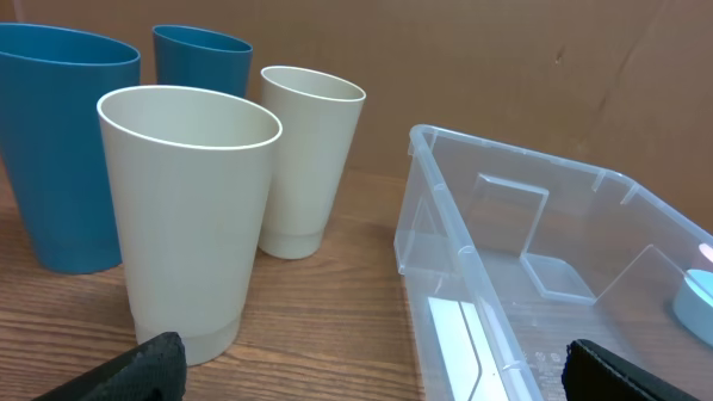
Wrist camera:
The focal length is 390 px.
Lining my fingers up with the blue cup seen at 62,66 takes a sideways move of 18.2 cm to the left.
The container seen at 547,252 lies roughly 44.9 cm from the fingertips.
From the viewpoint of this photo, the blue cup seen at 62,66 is 22.1 cm away.
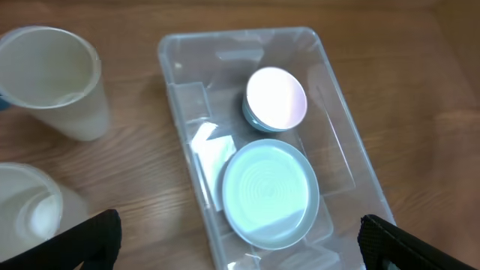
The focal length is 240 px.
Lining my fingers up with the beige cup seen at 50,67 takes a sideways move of 22.8 cm to the left.
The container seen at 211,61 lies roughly 34.6 cm from the fingertips.
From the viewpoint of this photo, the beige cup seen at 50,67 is 28.8 cm away.
